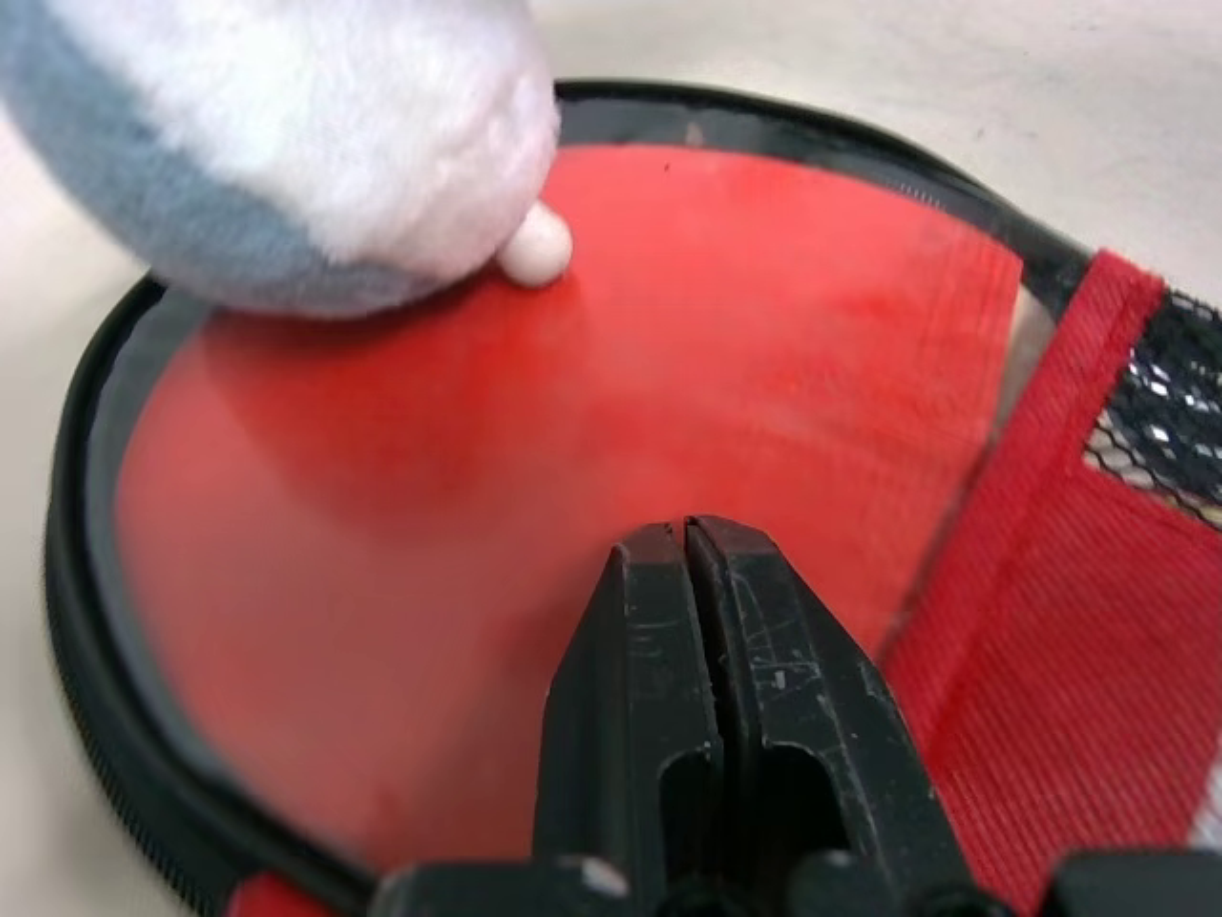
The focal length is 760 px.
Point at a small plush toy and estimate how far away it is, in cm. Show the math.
Location: (302, 157)
Edge pixels: (42, 158), (552, 158)
Size in pixels = 552 − 42 = 510 px
Actual size ≈ 6.6 cm
Distance = focal length × actual size / size in pixels = 760 × 6.6 / 510 = 9.8 cm
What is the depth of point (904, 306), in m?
0.129
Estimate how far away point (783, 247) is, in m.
0.138
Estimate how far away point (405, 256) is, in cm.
10.6
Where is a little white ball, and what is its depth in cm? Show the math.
Location: (537, 256)
Edge pixels: (516, 283), (562, 220)
Size in pixels = √((562 − 516)² + (283 − 220)²) = 78 px
Actual size ≈ 1.4 cm
Distance = focal length × actual size / size in pixels = 760 × 1.4 / 78 = 13.6 cm
